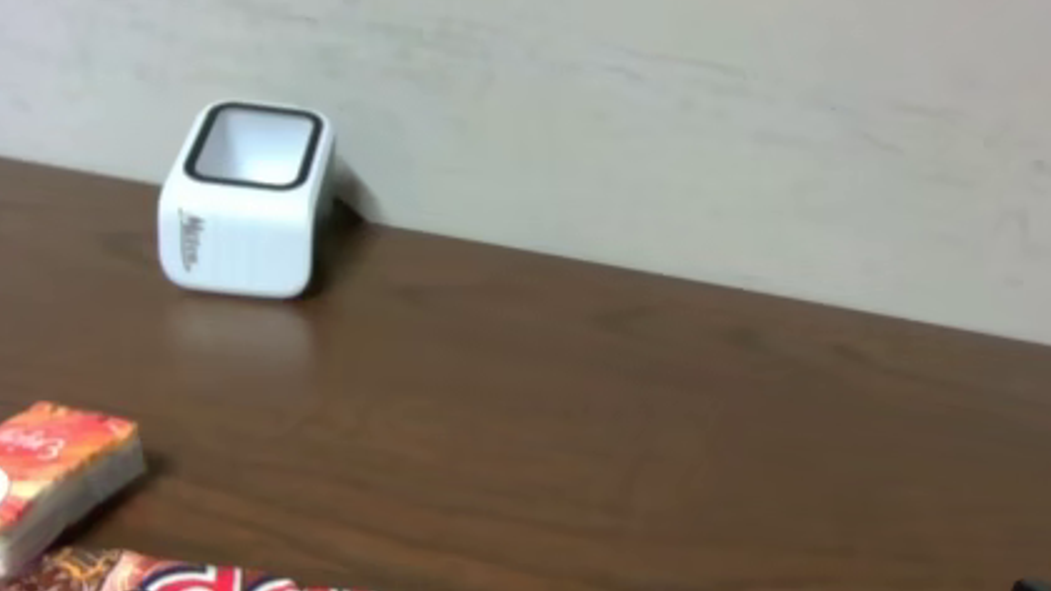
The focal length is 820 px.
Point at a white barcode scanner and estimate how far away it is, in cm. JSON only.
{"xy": [246, 194], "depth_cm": 45.8}
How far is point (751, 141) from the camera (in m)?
0.56
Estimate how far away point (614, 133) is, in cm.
56.3
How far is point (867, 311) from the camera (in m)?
0.61
